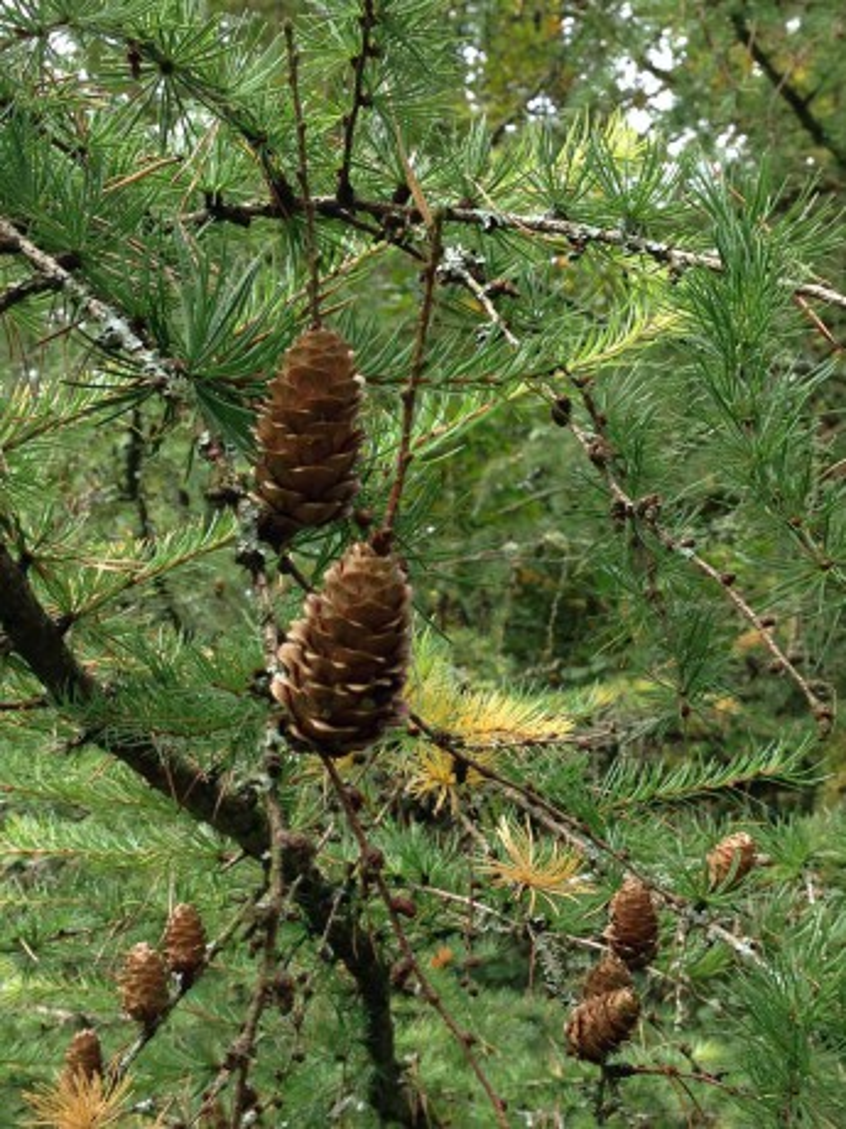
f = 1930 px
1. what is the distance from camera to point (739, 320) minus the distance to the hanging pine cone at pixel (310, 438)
It's 0.089 metres deeper.
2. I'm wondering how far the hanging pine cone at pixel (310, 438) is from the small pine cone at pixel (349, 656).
Looks like 0.047 metres.
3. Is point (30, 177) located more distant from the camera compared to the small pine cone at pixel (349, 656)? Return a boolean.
True
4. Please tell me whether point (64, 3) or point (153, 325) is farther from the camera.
Looks like point (64, 3).
